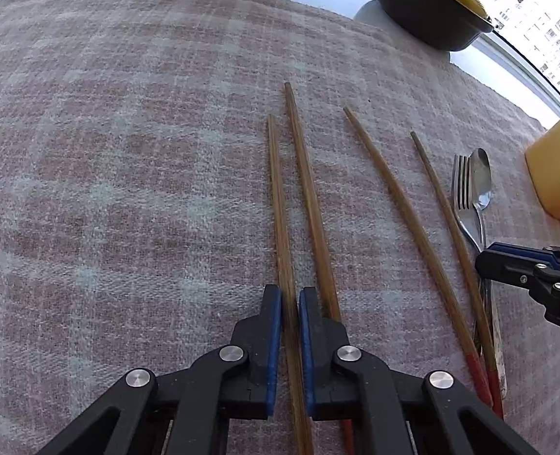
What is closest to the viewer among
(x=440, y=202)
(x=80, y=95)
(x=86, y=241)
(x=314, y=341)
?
(x=314, y=341)

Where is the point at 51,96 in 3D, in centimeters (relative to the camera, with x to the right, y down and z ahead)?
(-13.6, -7.6, 12.7)

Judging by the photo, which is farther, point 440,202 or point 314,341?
point 440,202

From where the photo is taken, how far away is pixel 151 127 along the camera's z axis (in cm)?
13.9

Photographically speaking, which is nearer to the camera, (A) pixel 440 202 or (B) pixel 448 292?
(B) pixel 448 292

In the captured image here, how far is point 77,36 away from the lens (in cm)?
14.6

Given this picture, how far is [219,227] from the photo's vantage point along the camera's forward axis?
0.433ft

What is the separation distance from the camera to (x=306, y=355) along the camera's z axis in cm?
8.2

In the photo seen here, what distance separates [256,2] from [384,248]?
228mm

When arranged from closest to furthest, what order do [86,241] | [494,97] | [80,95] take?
1. [86,241]
2. [80,95]
3. [494,97]

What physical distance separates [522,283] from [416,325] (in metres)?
0.074

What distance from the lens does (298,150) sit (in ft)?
0.509

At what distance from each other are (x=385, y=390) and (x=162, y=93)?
0.561 feet

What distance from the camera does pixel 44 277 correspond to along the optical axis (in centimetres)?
10.0

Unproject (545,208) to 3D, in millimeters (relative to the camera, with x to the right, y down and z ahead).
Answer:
(299, -19, 239)

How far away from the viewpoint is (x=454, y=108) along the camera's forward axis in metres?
0.237

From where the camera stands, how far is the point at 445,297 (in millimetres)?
153

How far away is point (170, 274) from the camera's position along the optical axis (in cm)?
11.9

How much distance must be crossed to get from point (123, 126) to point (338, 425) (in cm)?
17.9

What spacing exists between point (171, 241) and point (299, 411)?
0.091 metres

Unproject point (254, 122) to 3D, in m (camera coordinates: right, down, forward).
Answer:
(-0.014, -0.058, 0.159)

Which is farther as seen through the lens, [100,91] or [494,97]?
[494,97]

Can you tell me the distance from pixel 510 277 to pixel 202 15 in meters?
0.281
